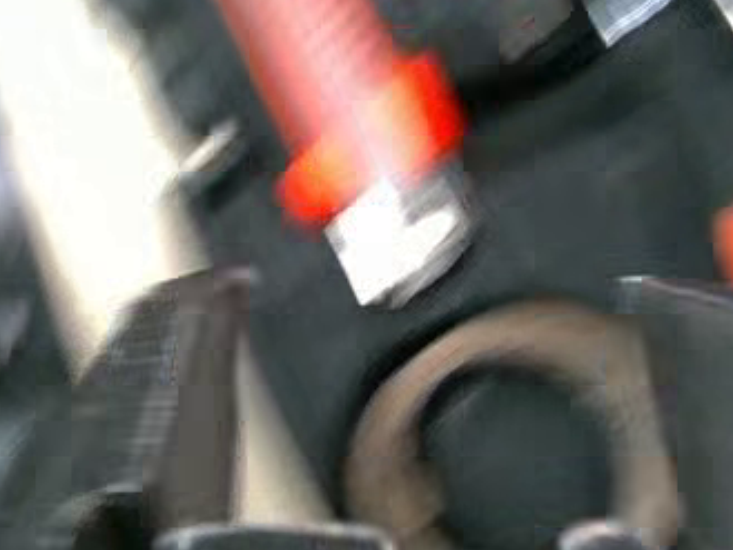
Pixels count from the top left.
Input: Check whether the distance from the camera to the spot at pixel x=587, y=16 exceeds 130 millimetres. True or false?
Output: true
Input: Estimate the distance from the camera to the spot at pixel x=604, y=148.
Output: 166 millimetres
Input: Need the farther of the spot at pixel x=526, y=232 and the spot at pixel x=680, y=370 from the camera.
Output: the spot at pixel x=526, y=232
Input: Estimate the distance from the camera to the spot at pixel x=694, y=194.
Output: 161 millimetres
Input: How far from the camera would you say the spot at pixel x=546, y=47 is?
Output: 174 millimetres
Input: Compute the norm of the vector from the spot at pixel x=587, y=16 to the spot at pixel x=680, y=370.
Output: 98 millimetres
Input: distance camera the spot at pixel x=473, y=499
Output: 154 millimetres
